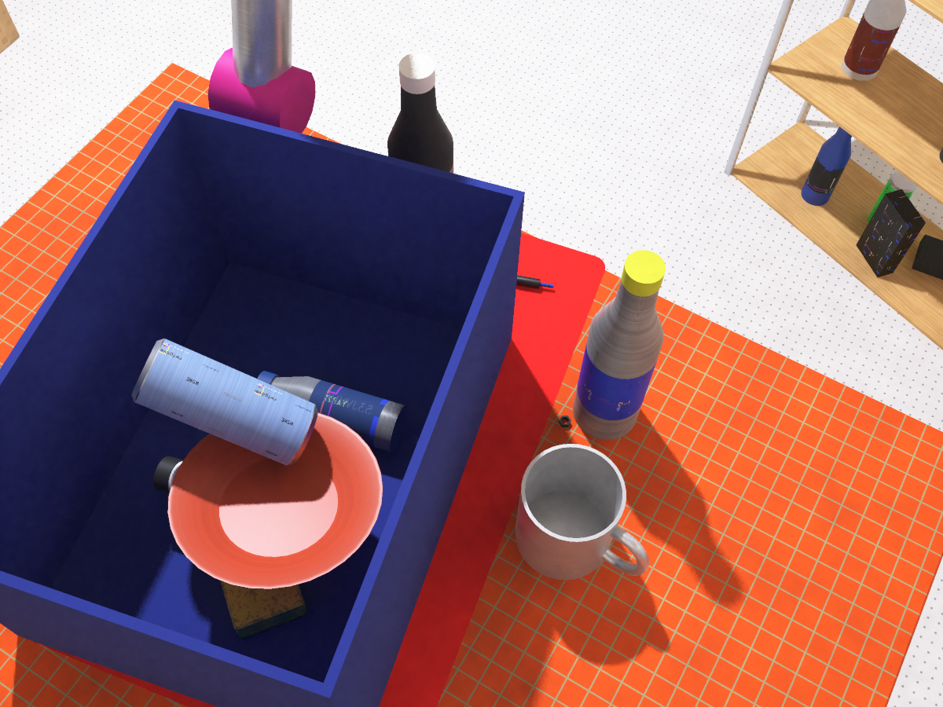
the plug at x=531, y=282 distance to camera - 99.9 cm
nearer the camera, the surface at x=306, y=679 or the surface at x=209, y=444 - the surface at x=306, y=679
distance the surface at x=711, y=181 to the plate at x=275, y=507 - 161.6 cm
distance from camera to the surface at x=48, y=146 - 220.4 cm
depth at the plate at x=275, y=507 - 79.3 cm
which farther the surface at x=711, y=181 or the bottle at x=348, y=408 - the surface at x=711, y=181
